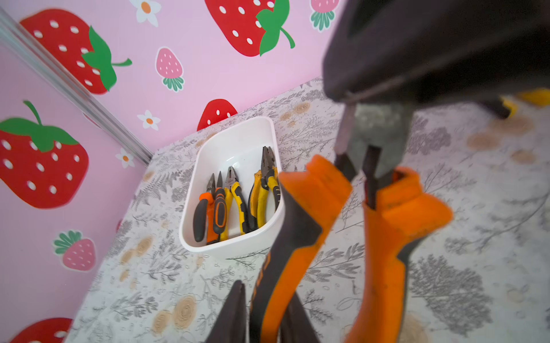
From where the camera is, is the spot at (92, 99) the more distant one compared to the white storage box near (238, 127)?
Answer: Yes.
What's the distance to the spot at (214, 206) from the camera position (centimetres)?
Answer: 30.4 cm.
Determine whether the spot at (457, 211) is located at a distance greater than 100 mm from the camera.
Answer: Yes.
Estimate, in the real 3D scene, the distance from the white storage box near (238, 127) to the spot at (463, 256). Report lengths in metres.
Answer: 0.357 m.
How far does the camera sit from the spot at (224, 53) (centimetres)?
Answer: 48.1 cm.
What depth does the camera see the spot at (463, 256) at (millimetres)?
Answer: 185 mm.
